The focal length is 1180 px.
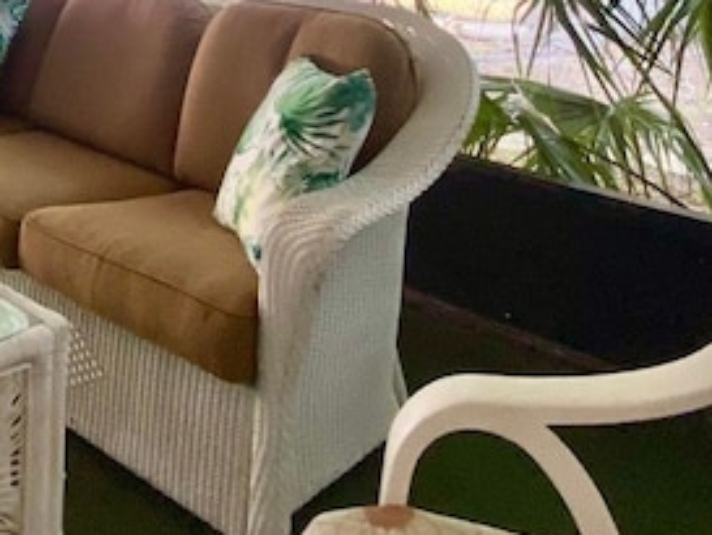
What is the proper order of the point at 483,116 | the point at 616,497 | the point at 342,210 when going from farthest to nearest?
the point at 483,116, the point at 616,497, the point at 342,210

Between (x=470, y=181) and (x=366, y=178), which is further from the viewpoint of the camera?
(x=470, y=181)

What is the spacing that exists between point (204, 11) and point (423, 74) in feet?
2.21

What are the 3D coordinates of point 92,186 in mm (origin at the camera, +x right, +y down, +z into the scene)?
(-549, -167, 2412)

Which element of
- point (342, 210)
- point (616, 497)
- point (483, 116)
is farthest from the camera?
point (483, 116)

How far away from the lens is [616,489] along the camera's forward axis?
232 cm

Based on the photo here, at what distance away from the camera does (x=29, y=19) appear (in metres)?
3.00

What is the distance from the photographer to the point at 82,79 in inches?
110

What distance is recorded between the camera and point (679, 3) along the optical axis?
250cm

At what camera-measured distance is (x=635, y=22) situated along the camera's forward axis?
2593mm

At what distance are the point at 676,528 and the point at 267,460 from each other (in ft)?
2.55

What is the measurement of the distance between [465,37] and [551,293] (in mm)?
642

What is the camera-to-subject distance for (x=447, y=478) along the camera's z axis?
2279mm

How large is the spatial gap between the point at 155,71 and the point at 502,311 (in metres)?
1.04

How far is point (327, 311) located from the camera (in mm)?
1962

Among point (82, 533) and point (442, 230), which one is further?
point (442, 230)

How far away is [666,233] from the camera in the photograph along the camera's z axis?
266cm

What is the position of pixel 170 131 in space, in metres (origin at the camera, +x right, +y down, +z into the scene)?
(-0.41, -0.30, 2.60)

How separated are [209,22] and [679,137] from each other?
106cm

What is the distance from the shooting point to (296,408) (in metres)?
1.92

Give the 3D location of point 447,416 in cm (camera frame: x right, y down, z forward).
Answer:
(9, 16, 131)

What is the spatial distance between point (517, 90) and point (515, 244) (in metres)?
0.37
